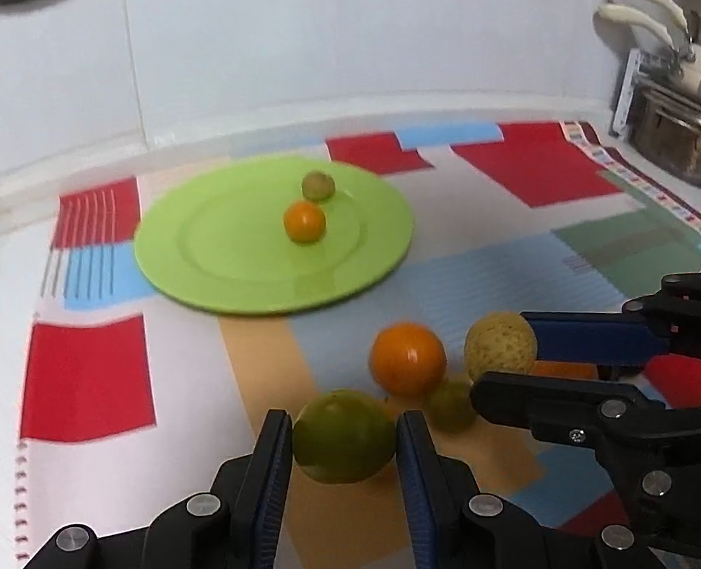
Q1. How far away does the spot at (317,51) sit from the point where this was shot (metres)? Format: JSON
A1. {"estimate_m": 0.424}

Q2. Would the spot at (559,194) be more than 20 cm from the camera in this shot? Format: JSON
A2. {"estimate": true}

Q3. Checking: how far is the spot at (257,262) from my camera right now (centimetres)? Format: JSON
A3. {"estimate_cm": 31.6}

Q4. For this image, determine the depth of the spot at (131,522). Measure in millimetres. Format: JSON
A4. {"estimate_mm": 167}

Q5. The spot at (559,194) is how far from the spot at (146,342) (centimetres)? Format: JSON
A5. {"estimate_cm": 41.7}

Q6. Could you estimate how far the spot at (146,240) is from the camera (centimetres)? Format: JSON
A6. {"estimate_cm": 31.3}

